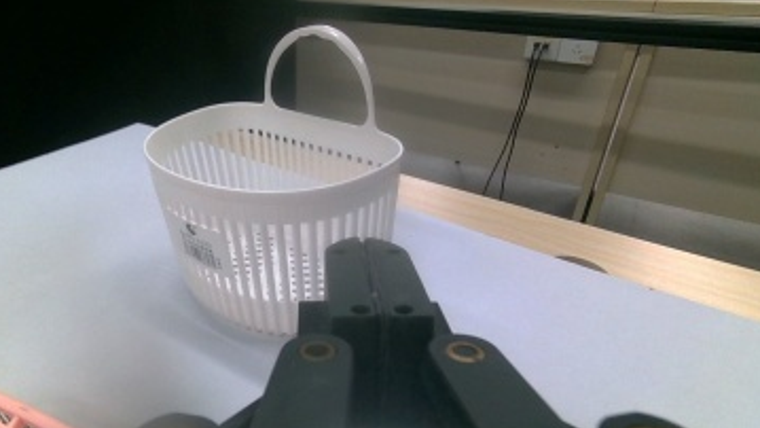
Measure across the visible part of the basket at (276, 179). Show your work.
Real size ≈ 14.5 cm
Opposite edges: (180, 263), (374, 123)
Apparent size = √((374 - 180)² + (263 - 123)²) = 239 px
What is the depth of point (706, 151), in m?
1.133
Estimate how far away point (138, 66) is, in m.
1.177
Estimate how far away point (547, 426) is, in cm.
5.4
